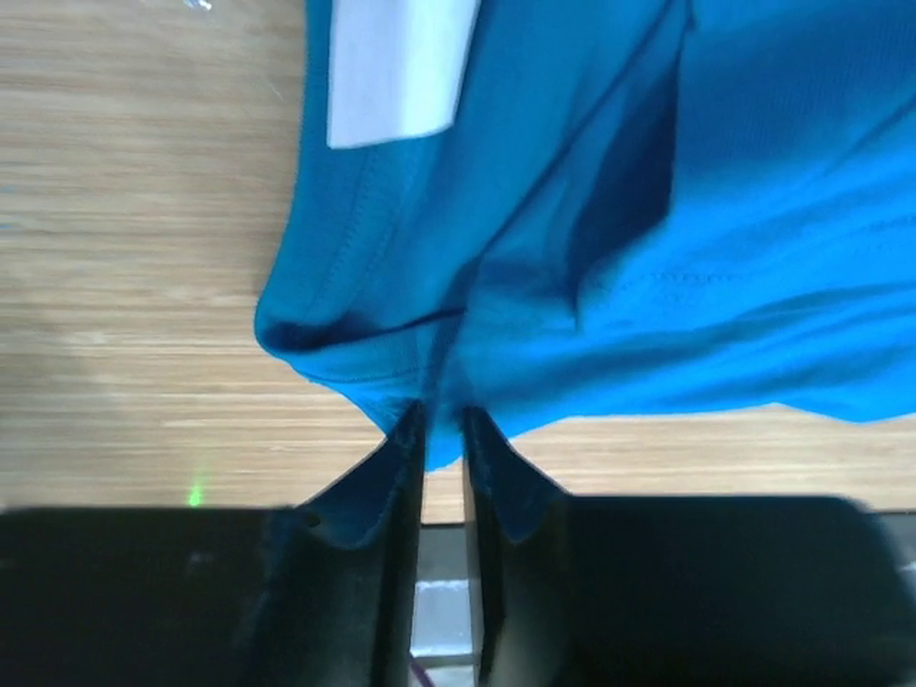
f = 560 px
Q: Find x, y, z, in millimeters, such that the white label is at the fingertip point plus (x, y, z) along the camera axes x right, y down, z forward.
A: (-6, -60, -67)
